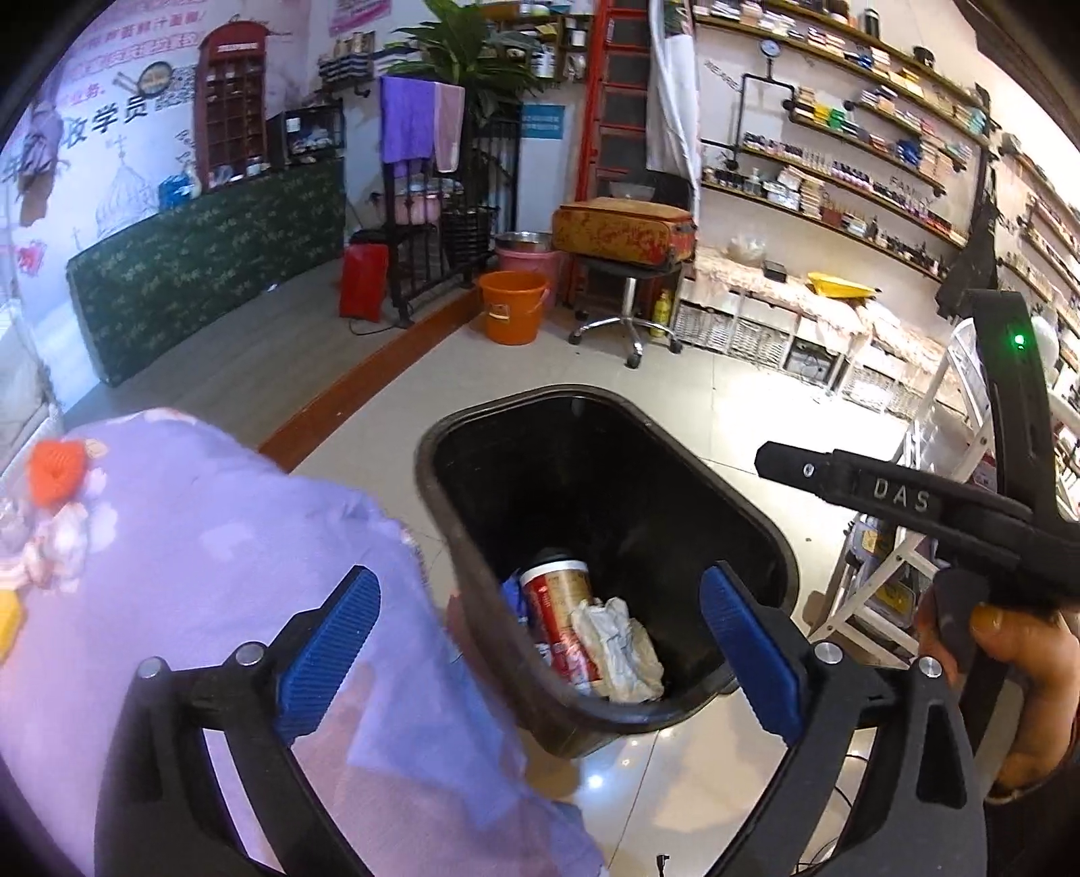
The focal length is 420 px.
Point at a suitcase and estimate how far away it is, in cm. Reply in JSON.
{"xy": [625, 229], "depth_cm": 128.8}
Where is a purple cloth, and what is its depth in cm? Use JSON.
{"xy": [223, 540], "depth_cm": 18.4}
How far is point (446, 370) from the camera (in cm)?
151.9
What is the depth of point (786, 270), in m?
1.617
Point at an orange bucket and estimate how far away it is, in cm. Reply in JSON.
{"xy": [514, 306], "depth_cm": 156.6}
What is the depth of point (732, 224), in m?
1.609
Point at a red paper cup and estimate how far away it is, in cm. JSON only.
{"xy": [561, 621], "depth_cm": 41.4}
